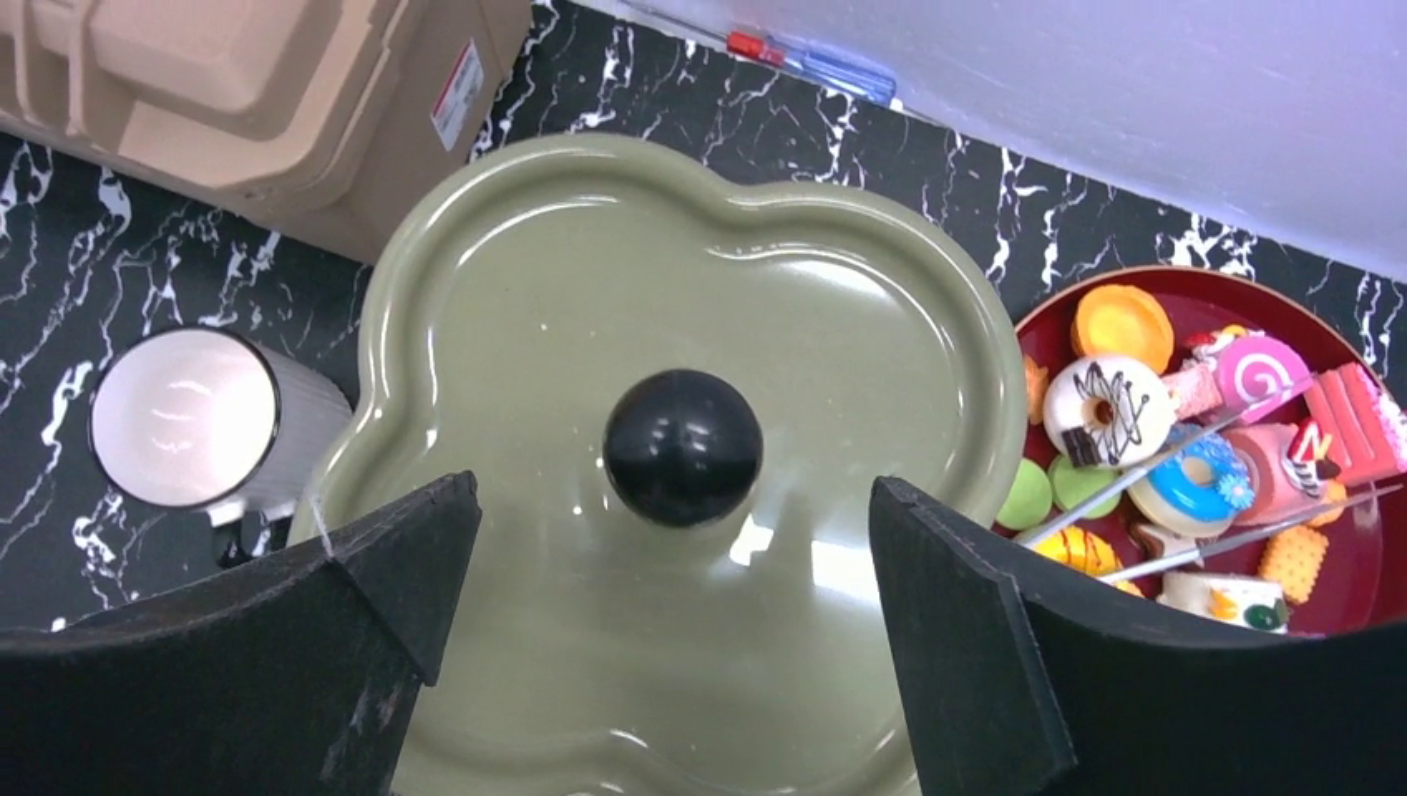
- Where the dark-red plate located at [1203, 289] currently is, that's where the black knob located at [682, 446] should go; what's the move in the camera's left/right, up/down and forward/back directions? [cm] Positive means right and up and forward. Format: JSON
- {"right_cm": 32.9, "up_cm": 8.3, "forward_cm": 34.0}
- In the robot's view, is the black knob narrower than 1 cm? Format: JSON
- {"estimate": false}
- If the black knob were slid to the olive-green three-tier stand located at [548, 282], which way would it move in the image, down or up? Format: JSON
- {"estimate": "up"}
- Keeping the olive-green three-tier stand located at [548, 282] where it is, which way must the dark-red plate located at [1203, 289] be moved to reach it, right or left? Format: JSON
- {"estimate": "left"}
